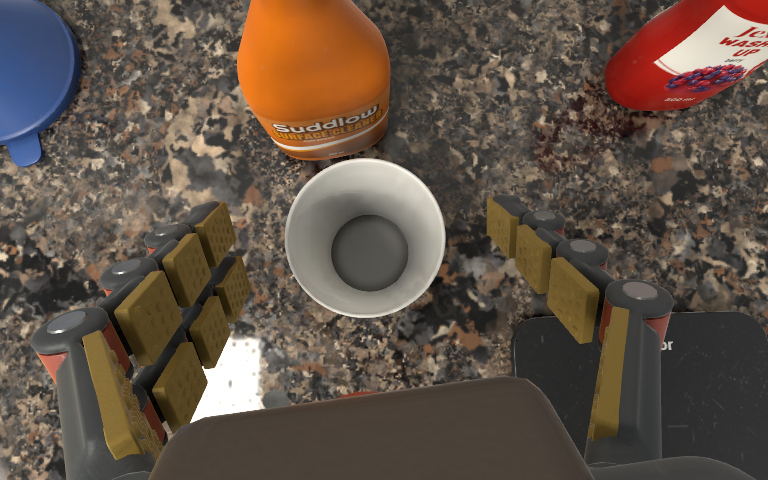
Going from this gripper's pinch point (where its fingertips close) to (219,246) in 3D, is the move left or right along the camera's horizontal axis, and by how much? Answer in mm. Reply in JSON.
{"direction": "left", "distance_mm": 56}

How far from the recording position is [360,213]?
0.897 feet

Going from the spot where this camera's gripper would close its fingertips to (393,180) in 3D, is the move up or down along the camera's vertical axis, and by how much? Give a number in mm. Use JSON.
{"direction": "up", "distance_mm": 30}

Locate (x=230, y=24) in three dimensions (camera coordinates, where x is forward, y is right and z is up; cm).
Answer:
(29.9, -11.6, 16.2)

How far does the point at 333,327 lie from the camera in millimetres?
275

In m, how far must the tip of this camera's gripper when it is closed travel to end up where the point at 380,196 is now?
0.072

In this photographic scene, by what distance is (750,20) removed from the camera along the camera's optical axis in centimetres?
19.4

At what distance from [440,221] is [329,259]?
10.8 cm

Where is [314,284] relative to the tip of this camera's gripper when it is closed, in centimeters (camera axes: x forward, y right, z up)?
(2.6, -2.6, -2.2)

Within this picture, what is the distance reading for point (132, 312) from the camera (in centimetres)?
9.8

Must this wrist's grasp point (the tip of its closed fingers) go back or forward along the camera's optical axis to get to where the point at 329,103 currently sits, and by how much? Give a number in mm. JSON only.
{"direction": "forward", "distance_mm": 35}

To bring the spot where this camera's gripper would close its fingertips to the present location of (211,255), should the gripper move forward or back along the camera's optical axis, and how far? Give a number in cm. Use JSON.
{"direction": "back", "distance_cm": 2.1}

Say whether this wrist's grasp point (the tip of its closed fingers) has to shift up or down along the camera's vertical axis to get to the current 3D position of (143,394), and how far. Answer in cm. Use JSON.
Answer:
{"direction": "down", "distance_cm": 4.1}

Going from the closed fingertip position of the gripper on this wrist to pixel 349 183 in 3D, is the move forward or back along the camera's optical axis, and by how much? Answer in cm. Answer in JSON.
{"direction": "forward", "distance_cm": 4.2}

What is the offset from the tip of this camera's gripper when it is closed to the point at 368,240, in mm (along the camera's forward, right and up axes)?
(109, -3, 0)

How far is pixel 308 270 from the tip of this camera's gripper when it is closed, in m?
0.047

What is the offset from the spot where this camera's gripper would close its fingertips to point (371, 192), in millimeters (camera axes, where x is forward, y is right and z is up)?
(62, 1, 28)

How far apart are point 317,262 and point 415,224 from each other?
0.061 m

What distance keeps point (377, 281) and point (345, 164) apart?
0.111m

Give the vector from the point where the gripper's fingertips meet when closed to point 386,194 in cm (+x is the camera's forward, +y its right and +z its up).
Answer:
(5.9, 1.0, 2.6)
